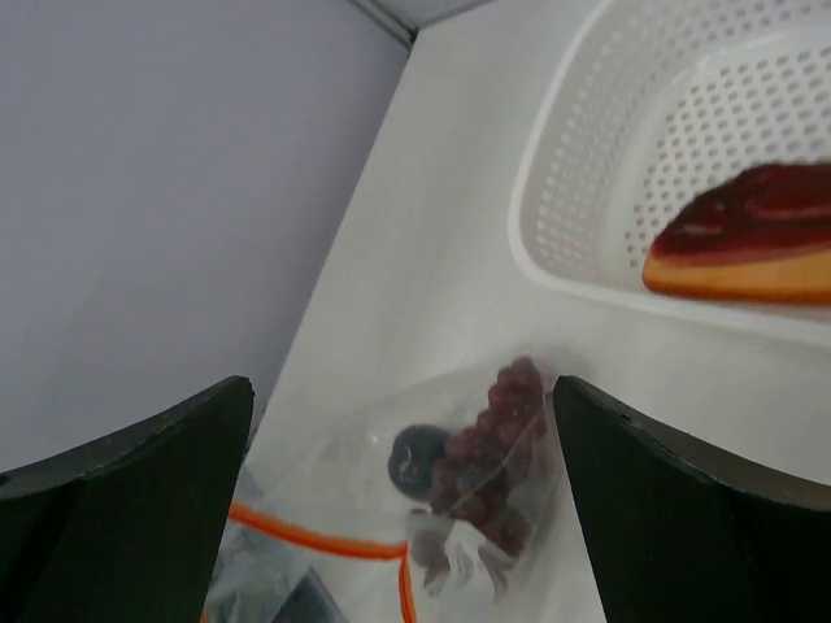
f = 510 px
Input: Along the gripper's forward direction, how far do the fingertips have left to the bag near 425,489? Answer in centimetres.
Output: 7.4 centimetres in the pointing direction.
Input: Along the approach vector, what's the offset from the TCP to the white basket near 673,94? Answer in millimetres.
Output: Still 293 millimetres.
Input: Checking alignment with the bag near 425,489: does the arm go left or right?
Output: Should be right.
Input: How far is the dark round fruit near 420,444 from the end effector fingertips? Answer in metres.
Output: The gap is 0.289 metres.
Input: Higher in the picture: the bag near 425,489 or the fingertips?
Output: In the picture, the fingertips appear higher than the bag near 425,489.
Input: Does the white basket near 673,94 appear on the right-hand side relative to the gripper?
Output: Yes.
